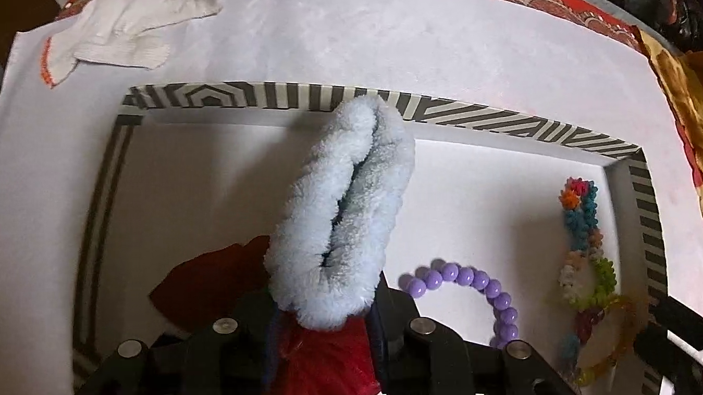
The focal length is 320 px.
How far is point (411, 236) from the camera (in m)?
0.151
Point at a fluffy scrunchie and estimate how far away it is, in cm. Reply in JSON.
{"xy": [326, 255], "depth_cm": 9.4}
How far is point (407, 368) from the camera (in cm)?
6.7
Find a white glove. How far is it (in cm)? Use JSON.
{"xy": [114, 27], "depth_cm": 18.6}
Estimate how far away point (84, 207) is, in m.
0.146
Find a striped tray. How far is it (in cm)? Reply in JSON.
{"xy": [175, 102], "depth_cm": 14.5}
